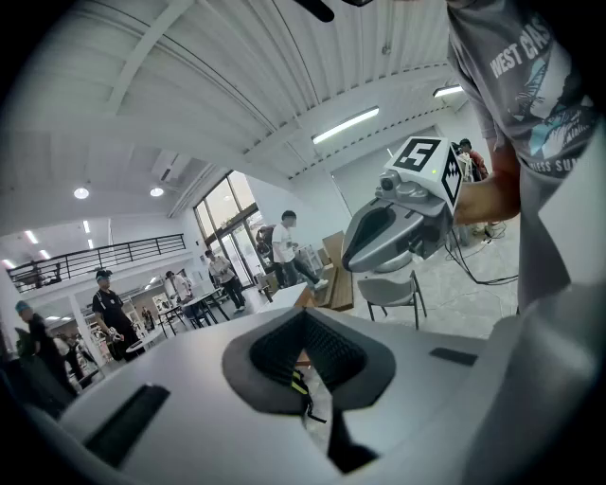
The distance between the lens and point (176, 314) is 3.35 m.
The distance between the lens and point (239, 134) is 1.59 m.
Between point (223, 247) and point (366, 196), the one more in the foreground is point (366, 196).
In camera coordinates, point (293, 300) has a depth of 1.30 m.
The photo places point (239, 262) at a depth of 5.22 m.
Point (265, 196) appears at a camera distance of 4.17 m.
